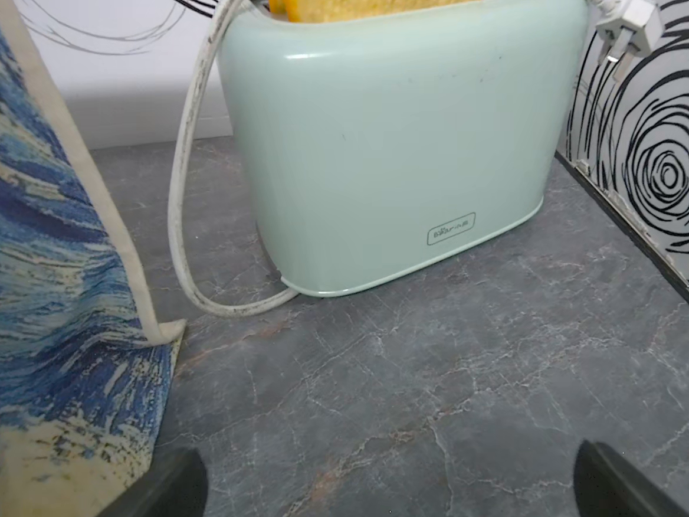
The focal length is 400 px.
Measured along its longest side, the pale green toaster is about 8.3 inches.
The pale green toaster is approximately 5.8 inches in width.
The distance between the lens and the pale green toaster is 8.0 inches.
